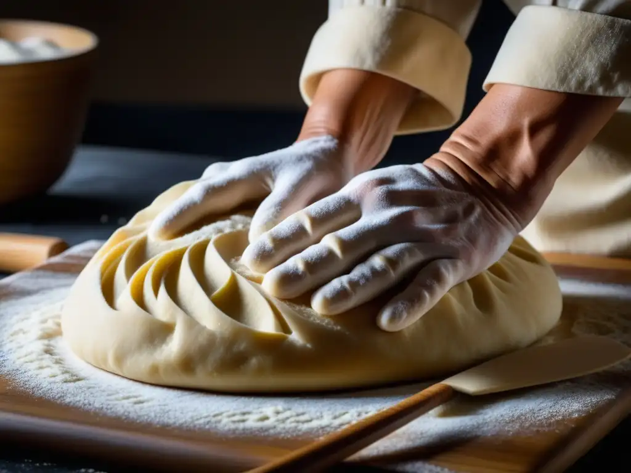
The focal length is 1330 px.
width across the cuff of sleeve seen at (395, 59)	12.1 cm.
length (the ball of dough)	29.9 cm.
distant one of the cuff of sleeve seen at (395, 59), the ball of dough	The cuff of sleeve.
